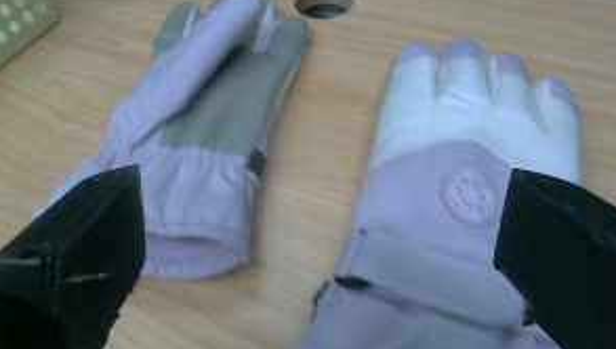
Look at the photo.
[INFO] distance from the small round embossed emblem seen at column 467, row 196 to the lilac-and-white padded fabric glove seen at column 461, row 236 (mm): 21
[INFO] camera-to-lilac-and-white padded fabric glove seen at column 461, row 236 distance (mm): 210
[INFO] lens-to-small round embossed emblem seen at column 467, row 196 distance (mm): 219
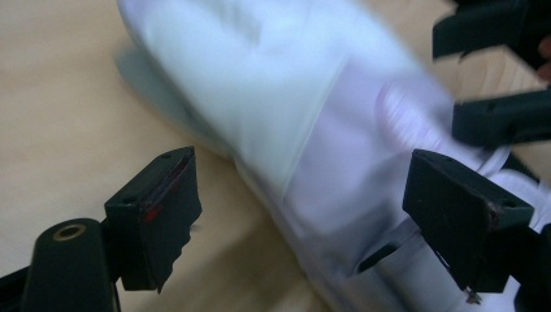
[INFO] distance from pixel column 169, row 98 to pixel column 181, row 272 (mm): 99
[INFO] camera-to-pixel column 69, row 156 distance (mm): 140
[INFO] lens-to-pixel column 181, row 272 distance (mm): 129
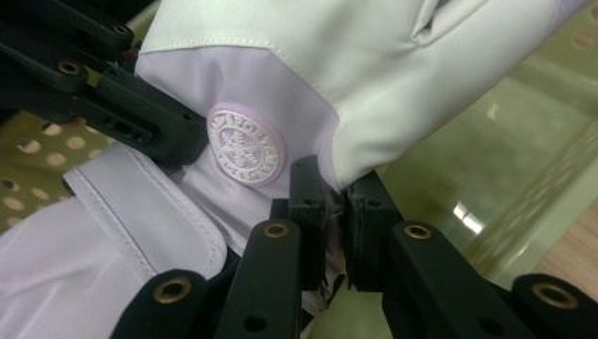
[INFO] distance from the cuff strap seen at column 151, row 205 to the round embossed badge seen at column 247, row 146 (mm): 37
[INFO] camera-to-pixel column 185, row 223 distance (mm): 94
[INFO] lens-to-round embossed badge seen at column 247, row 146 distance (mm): 92
